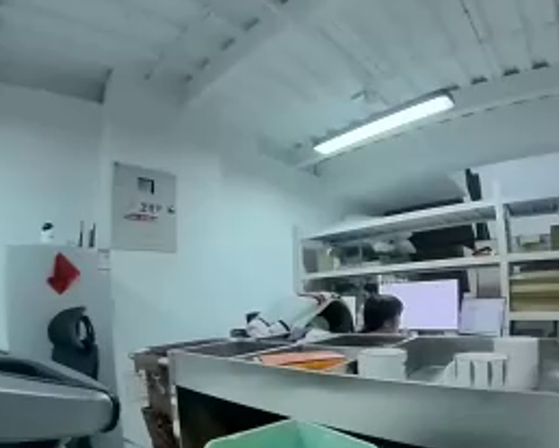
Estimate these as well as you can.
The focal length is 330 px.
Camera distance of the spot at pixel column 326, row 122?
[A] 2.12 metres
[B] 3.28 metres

B

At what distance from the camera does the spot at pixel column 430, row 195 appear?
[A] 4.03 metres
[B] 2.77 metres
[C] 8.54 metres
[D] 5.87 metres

A

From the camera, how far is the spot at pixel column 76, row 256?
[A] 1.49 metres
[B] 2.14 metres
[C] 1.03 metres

A

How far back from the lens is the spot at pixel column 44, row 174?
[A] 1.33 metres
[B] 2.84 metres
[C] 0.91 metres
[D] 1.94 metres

D

